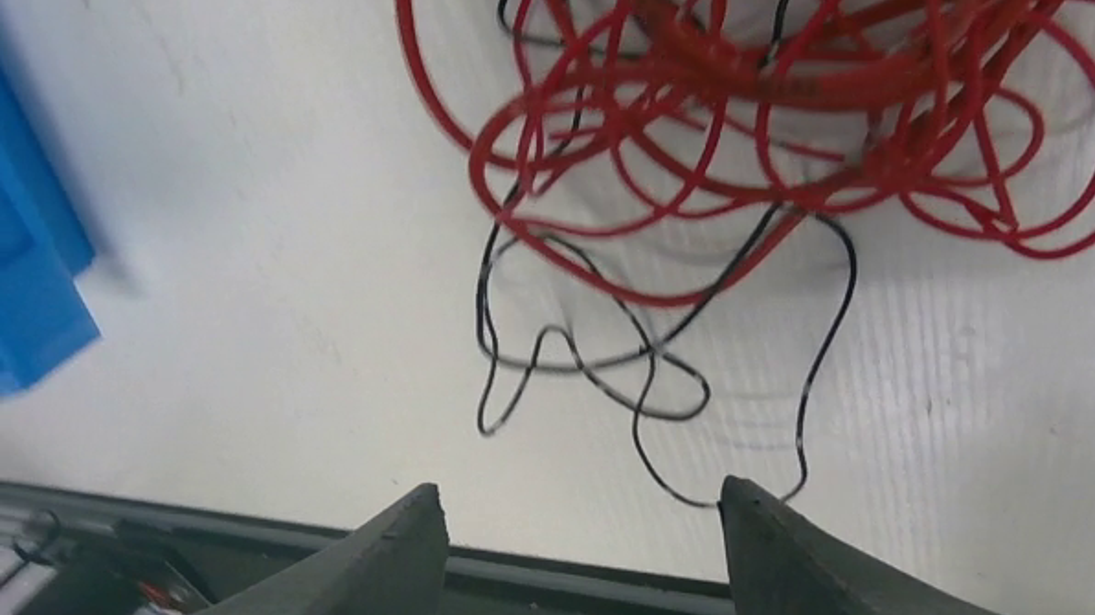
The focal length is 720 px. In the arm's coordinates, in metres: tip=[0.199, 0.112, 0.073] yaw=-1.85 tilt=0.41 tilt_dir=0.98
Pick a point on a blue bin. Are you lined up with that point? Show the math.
Blue bin: pixel (46, 324)
Where the gripper would land: (674, 326)
Gap right in the image ≈ -0.209 m
Gap up in the image ≈ -0.029 m
Image right, in the arm's axes = (cos(yaw), sin(yaw)) = (cos(-1.85), sin(-1.85)) = (-0.276, -0.961)
Image up, in the arm's axes = (-sin(yaw), cos(yaw)) = (0.961, -0.276)
Move = gap right * image right + gap up * image up = -0.209 * (-0.276, -0.961) + (-0.029) * (0.961, -0.276) = (0.030, 0.209) m
Goal = tip + move = (0.199, 0.112) + (0.030, 0.209) = (0.229, 0.321) m
Length of the move = sqrt(0.030^2 + 0.209^2) = 0.211 m
Lined up (within 0.02 m)? 0.211 >= 0.02, so no
